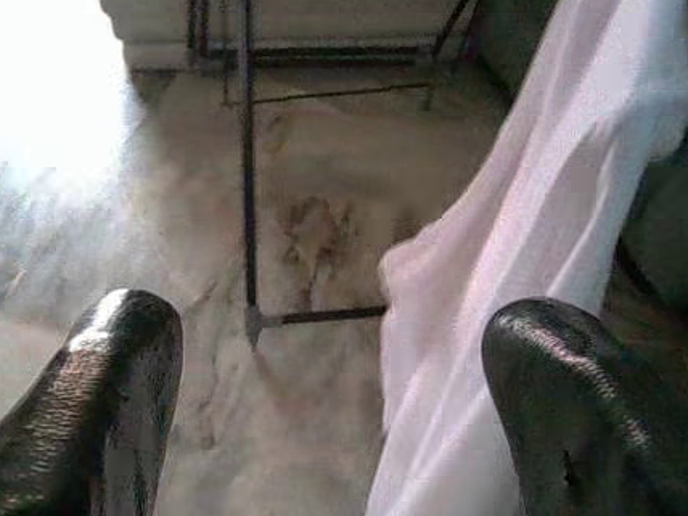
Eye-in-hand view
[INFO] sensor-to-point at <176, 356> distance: 3.8 inches
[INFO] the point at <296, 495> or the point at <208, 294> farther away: the point at <208, 294>
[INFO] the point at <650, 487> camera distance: 2.5 inches
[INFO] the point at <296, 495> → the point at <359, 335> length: 11.0 inches
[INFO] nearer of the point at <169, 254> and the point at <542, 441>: the point at <542, 441>
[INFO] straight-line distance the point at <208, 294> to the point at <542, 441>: 37.7 inches
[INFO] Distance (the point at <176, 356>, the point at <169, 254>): 39.2 inches
